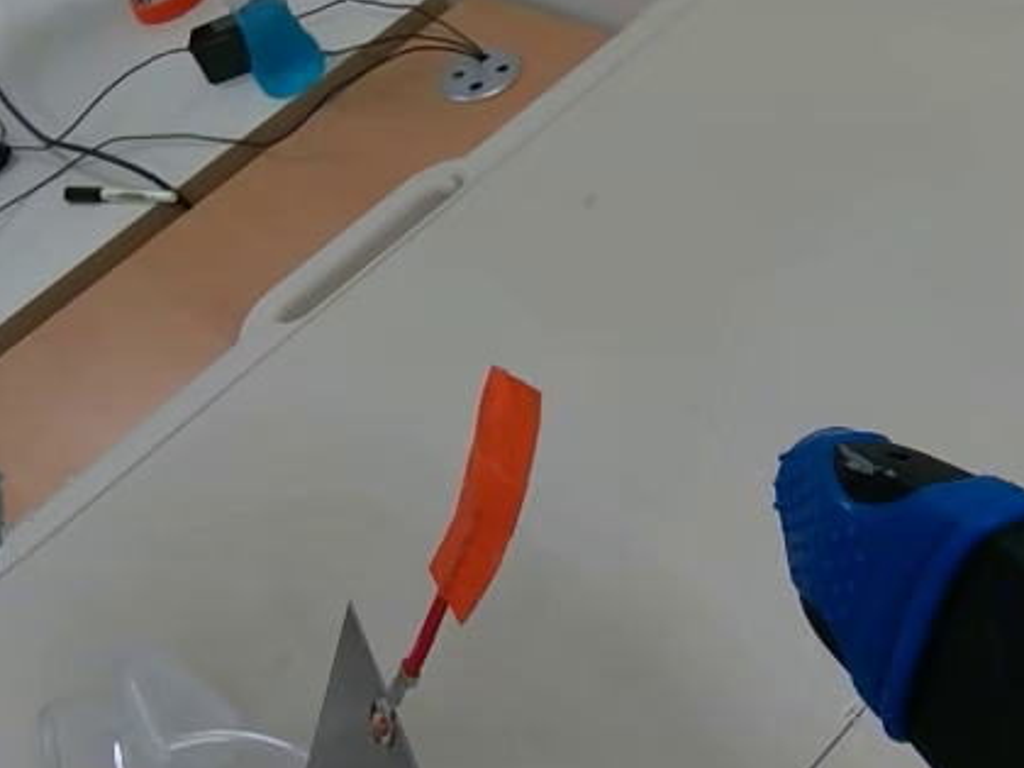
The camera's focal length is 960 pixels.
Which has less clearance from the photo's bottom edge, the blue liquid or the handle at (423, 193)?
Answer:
the handle
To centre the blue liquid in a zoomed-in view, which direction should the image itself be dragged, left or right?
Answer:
right
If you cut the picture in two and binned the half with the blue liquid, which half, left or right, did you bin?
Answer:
left
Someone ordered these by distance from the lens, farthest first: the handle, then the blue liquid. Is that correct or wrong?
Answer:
wrong
